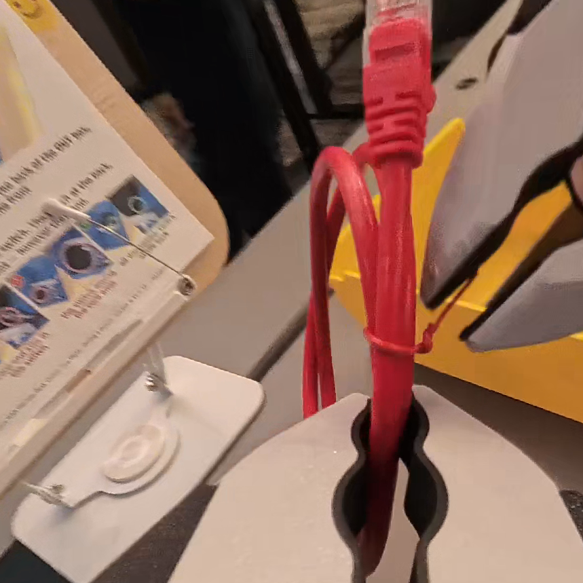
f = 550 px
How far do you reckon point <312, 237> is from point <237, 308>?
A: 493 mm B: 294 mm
A

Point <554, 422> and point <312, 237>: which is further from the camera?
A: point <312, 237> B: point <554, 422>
B

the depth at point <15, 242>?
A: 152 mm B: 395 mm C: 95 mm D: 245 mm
B

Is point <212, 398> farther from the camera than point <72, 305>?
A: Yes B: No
A

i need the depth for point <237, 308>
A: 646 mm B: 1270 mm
A

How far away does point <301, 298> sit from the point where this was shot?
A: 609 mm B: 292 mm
A

